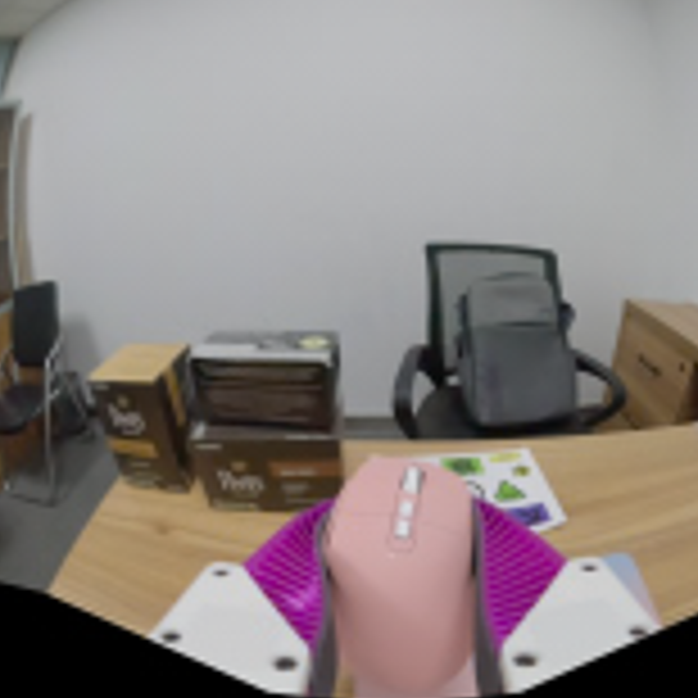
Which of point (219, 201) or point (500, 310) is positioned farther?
point (219, 201)

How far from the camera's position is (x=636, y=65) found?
3.413ft

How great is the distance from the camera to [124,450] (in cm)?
38.9

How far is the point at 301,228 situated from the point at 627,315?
1.260 meters

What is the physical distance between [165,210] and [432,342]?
1.227 m

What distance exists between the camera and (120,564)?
30.2cm

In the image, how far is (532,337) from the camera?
1010mm

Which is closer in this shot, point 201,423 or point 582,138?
point 201,423

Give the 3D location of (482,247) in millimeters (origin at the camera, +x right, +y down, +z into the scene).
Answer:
(414, -323, 1170)

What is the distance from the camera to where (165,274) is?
1.586 meters

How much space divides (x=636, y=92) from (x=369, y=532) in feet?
6.517

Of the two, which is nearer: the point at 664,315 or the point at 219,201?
the point at 664,315

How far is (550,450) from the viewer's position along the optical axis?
18.09 inches

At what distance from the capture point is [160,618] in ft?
0.826

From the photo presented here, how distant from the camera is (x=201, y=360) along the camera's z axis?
0.344 m

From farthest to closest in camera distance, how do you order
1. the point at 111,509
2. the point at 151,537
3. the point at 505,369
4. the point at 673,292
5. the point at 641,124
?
the point at 673,292 → the point at 641,124 → the point at 505,369 → the point at 111,509 → the point at 151,537

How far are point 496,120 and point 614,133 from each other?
0.556m

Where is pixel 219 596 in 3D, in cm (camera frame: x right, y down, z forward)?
(-3.5, 6.2, 8.2)

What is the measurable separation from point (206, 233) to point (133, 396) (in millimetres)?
1319

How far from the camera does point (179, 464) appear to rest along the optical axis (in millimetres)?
396

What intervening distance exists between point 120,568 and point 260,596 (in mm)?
337

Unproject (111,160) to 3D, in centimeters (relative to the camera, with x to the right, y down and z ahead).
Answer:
(-111.3, -83.8, 139.8)

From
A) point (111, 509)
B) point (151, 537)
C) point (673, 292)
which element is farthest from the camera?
point (673, 292)
